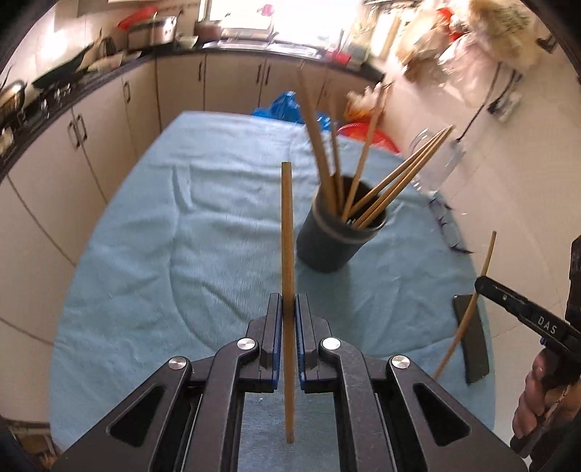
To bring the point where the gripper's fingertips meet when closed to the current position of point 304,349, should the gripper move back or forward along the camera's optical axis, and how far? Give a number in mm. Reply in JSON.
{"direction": "back", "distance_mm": 55}

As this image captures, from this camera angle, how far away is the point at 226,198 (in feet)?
1.039

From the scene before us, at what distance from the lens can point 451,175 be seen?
0.578 m

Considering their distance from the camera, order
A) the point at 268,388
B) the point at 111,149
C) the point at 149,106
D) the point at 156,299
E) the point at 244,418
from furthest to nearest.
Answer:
the point at 149,106
the point at 111,149
the point at 156,299
the point at 244,418
the point at 268,388

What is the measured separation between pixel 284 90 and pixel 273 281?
1.309m

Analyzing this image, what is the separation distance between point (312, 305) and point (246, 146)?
0.321 m

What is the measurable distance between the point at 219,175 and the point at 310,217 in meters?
0.186

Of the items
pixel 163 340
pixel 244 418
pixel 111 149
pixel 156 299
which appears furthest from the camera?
pixel 111 149

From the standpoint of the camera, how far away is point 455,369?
0.747 feet

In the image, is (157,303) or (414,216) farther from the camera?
(414,216)

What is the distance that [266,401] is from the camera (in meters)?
0.181

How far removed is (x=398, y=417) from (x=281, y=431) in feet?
0.606

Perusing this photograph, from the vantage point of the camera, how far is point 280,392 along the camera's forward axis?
0.623 ft

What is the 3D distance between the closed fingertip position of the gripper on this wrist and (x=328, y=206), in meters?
0.128

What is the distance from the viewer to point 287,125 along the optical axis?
1.596ft

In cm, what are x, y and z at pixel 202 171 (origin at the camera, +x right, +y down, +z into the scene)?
(-14.4, -11.6, 33.8)

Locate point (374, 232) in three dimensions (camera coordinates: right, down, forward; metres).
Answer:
(0.086, -0.010, 0.213)

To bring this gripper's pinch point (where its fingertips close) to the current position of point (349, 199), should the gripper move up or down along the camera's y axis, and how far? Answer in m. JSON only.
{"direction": "up", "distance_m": 0.083}

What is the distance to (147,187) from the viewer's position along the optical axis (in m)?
0.298

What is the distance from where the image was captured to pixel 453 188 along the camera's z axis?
22.37 inches

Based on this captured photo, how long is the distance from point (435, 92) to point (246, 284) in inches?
38.35

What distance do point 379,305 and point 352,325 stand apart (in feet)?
0.173

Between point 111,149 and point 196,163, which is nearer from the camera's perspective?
point 196,163

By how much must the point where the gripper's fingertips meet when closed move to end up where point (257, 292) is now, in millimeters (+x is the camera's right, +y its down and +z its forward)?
(-35, 23, 118)

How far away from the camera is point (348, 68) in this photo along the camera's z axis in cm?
99.2

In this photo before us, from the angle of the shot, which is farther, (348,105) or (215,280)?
(348,105)

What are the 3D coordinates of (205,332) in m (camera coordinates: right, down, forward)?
(-0.088, 0.094, 0.209)
